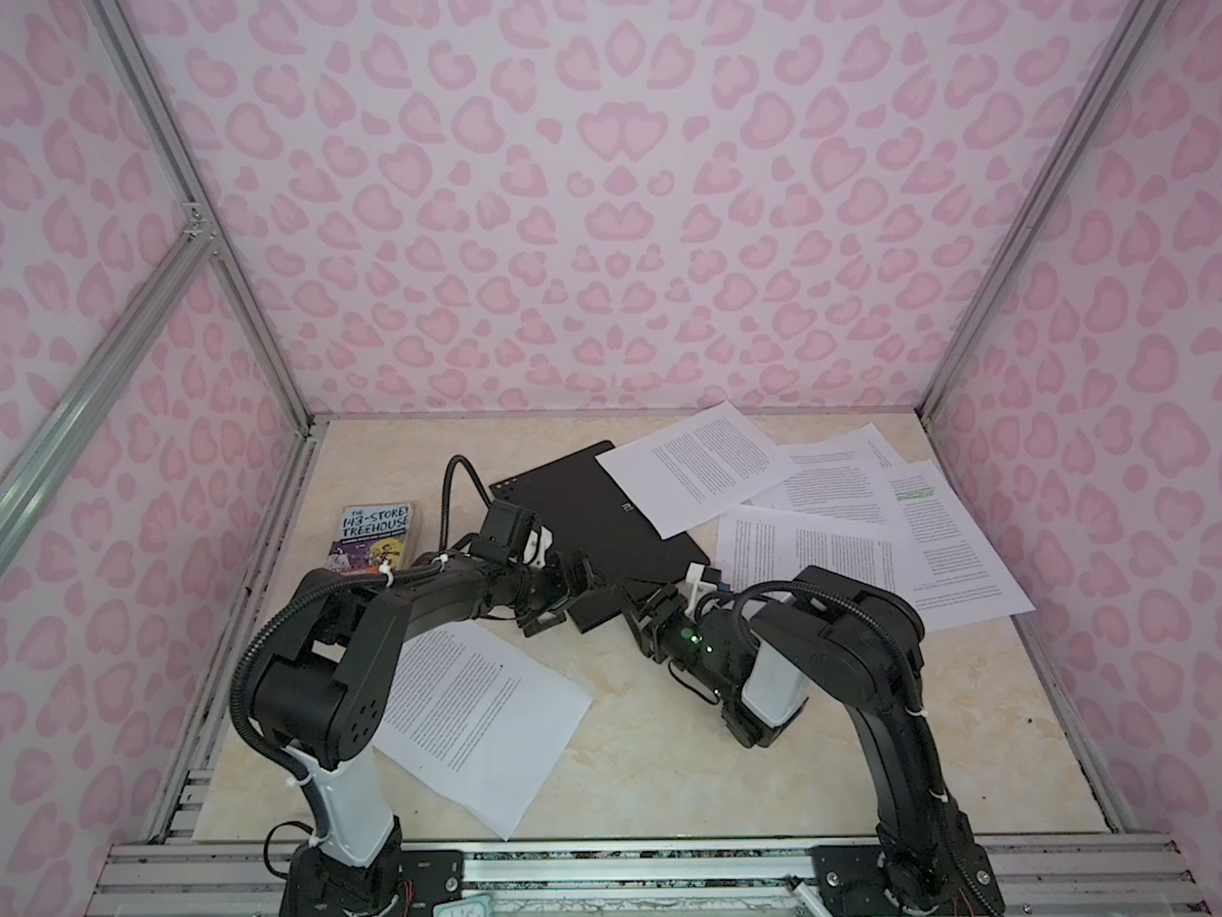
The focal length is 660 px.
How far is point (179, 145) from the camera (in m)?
0.86
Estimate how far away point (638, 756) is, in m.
0.85
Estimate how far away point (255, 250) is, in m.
1.00
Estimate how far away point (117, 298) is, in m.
0.80
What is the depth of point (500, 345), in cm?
115.5
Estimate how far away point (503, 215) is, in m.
0.98
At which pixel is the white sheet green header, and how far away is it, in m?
(955, 558), 1.030 m
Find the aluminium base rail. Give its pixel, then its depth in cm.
(183, 894), 76.1 cm
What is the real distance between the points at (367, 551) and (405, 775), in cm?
33.9
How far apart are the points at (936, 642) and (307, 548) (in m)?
0.97
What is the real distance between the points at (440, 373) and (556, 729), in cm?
65.6
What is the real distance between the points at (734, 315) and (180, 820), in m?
1.07
